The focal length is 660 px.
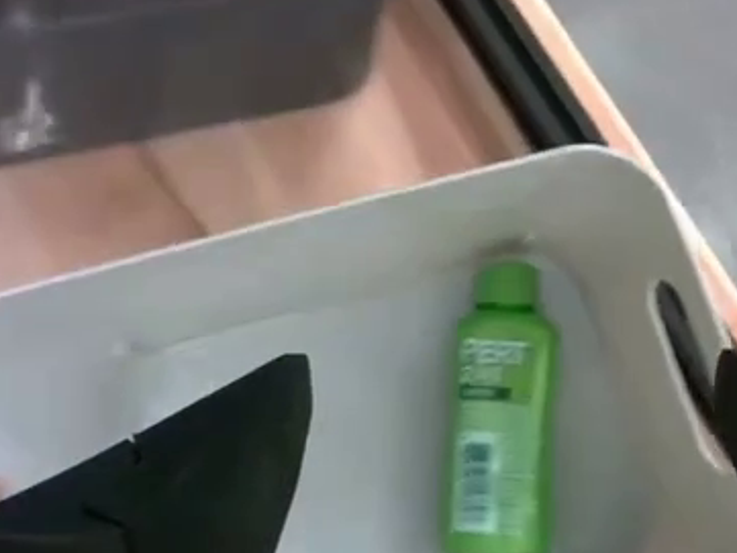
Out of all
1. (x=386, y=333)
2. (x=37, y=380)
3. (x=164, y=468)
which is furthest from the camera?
(x=386, y=333)

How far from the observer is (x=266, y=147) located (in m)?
0.27

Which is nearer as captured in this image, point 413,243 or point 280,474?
point 280,474

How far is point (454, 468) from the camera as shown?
213 millimetres

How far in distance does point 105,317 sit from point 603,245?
0.500ft

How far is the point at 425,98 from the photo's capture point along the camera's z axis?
26.9 centimetres

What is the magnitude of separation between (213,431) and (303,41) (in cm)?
17.0

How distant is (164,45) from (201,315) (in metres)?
0.08

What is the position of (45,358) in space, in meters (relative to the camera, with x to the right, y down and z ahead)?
(-0.090, 0.023, 0.202)

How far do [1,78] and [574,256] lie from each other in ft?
0.60

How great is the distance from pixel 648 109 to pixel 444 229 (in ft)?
3.28

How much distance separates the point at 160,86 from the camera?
0.23 metres

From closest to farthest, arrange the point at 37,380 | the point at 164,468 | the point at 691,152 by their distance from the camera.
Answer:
the point at 164,468 → the point at 37,380 → the point at 691,152

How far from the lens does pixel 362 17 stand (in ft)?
0.72

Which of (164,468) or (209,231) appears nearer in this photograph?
(164,468)

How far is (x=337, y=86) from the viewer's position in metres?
0.26

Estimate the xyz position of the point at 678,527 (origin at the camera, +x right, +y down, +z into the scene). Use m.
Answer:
(0.103, 0.084, 0.207)

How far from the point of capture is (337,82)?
10.05 inches

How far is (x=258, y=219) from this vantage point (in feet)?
0.85

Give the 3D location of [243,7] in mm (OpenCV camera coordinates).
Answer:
(-34, -76, 196)

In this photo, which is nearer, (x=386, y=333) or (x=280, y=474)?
(x=280, y=474)

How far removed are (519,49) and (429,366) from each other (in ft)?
0.41

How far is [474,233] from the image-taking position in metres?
0.22
